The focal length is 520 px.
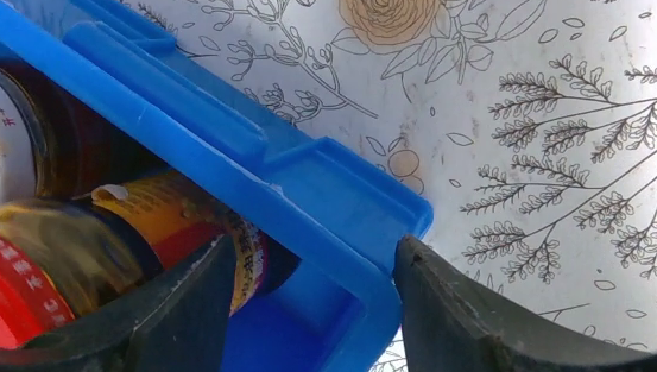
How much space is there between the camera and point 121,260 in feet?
0.457

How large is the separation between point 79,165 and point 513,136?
0.156 m

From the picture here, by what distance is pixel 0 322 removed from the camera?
0.367 feet

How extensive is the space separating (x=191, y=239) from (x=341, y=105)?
0.085m

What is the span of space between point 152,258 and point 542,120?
14.1cm

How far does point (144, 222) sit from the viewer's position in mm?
153

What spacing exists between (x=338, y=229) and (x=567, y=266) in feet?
0.328

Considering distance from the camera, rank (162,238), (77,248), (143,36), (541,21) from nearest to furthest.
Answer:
1. (77,248)
2. (162,238)
3. (541,21)
4. (143,36)

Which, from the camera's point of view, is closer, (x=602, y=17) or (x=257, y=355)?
(x=602, y=17)

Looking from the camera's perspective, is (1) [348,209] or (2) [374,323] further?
(1) [348,209]

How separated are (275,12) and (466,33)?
0.077m

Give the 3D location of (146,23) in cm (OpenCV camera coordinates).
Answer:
(-7.4, -6.6, 20.6)

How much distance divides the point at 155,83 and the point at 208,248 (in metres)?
0.058

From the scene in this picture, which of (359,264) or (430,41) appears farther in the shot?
(430,41)

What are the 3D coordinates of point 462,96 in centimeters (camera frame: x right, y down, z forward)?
(5.0, -3.4, 19.4)

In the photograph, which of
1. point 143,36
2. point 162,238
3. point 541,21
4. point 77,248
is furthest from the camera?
point 143,36

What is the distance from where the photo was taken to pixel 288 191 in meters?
0.156

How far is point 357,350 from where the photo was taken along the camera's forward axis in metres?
0.145

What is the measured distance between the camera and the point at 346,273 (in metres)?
0.139

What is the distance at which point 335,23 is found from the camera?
0.203m

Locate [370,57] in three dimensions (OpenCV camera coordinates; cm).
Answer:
(1.6, -5.1, 20.2)

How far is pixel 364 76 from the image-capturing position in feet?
0.672

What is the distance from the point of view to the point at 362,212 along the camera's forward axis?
16.9cm
